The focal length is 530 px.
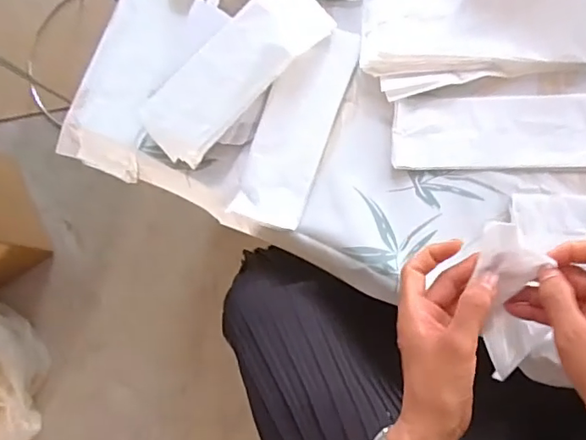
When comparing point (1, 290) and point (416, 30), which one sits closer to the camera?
point (416, 30)

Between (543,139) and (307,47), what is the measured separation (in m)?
0.304

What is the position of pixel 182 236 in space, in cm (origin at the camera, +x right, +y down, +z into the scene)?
(-23.4, 4.4, 125.4)

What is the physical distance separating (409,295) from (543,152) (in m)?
0.298

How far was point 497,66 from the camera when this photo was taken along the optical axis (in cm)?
60.9

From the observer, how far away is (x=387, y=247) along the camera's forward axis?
62.1 centimetres

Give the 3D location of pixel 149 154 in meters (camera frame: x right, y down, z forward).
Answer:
(-0.176, -0.079, 0.744)

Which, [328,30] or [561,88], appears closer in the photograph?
[561,88]

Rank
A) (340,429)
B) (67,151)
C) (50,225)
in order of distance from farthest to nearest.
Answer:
(50,225)
(67,151)
(340,429)

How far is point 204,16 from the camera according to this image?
0.717 m

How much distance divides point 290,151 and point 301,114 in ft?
0.153

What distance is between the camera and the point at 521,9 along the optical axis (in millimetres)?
610

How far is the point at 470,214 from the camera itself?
23.51 inches

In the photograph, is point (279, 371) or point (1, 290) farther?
point (1, 290)

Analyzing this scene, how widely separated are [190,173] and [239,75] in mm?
135

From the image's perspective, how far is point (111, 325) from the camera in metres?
1.281

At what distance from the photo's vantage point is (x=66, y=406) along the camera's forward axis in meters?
1.256

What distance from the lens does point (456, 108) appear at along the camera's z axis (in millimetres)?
625

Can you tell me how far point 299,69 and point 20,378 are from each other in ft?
3.179

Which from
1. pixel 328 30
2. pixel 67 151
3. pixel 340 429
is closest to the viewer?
pixel 340 429

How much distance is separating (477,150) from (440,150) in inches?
1.68

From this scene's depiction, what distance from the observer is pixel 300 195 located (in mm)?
667

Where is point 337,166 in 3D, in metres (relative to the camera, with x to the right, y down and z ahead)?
(0.058, -0.063, 0.660)
